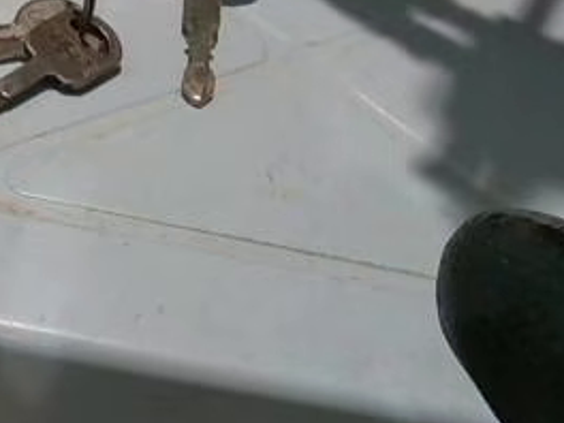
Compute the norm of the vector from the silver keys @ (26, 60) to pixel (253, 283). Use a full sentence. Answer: Going straight from the silver keys @ (26, 60) to pixel (253, 283) covers 7 cm.
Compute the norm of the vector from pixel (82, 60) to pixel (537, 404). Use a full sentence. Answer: Going straight from pixel (82, 60) to pixel (537, 404) covers 13 cm.
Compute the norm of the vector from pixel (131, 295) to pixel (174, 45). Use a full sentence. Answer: Going straight from pixel (131, 295) to pixel (174, 45) covers 8 cm.
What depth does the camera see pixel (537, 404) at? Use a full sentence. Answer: The distance from the camera to pixel (537, 404) is 9 cm.
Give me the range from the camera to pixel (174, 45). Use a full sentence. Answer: Measured from the camera, pixel (174, 45) is 21 cm away.
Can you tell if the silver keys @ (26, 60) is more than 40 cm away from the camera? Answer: no
